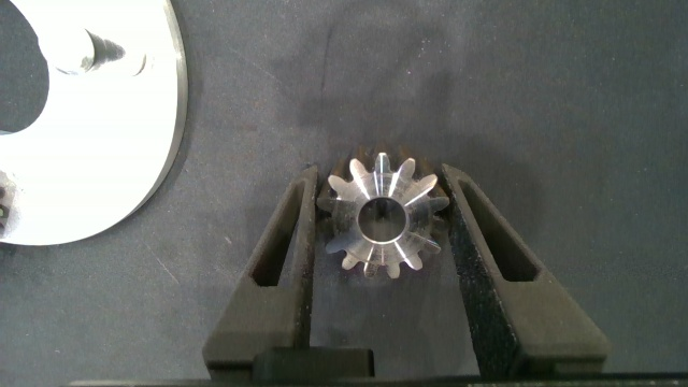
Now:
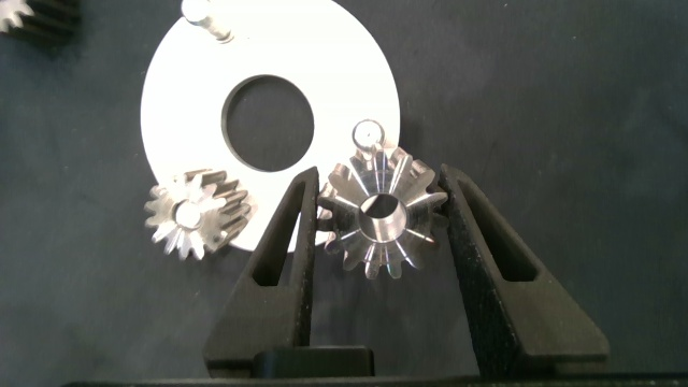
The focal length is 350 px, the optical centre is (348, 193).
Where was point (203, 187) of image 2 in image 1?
out of view
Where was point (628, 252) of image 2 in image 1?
[551, 171]
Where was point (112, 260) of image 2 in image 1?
out of view
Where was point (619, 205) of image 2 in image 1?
[532, 104]
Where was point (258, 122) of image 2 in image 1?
out of view
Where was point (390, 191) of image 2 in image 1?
moved
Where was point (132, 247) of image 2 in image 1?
out of view
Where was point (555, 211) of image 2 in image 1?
[438, 127]
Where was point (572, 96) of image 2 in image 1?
out of view
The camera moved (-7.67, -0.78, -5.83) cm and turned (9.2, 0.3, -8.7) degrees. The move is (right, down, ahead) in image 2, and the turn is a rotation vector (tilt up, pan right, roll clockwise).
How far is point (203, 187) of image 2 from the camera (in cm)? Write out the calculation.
In image 1: out of view, so can't triangulate
Depth by eye ≈ 16.5 cm
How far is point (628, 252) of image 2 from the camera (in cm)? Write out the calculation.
In image 1: (551, 171)
Lens distortion: small
With the camera's turn undone = (551, 171) rotated by (-9.2, -0.3, 8.7) degrees = (547, 258)
Parallax in x = 547 - 628 = -81 px
Pixels from centre = 547 - 348 = 199 px
Depth = (focal length * move right - pixels from centre * move ahead) / parallax = (350 * (-7.67) - 199 * (-5.83)) / (-81) = (-2684.5 - (-1160.17)) / (-81) = -1524.33 / (-81) = 18.8 cm
